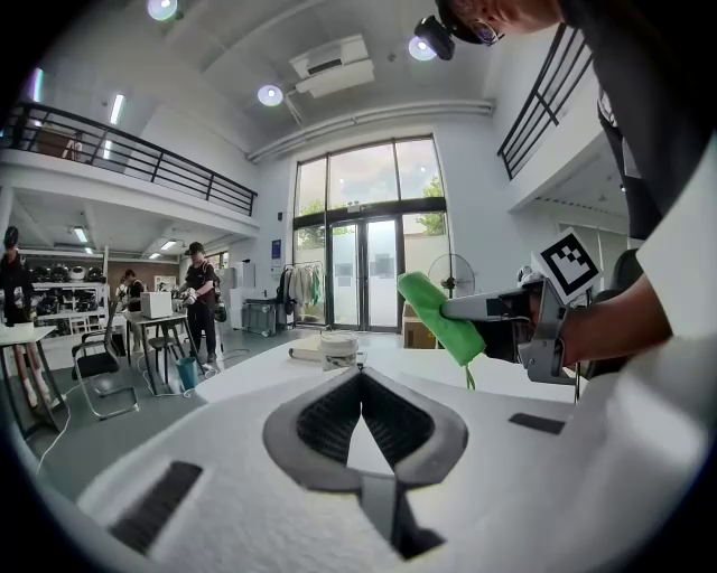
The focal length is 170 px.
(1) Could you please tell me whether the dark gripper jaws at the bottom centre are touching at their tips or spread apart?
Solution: Touching at their tips
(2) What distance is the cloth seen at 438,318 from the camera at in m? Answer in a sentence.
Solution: The distance between the camera and the cloth seen at 438,318 comes out to 0.21 meters.
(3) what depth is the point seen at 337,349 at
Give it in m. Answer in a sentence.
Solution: From where the picture was taken, the point seen at 337,349 is about 0.32 meters away.
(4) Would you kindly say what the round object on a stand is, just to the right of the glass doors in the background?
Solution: An electric fan
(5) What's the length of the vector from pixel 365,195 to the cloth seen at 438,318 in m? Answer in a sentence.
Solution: A string stretched from pixel 365,195 to the cloth seen at 438,318 would measure 3.79 meters.
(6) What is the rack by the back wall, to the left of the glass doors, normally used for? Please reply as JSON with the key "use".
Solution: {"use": "hanging clothes"}
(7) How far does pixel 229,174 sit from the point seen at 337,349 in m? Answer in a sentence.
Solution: Measured point to point, the point seen at 337,349 and pixel 229,174 are 5.04 meters apart.
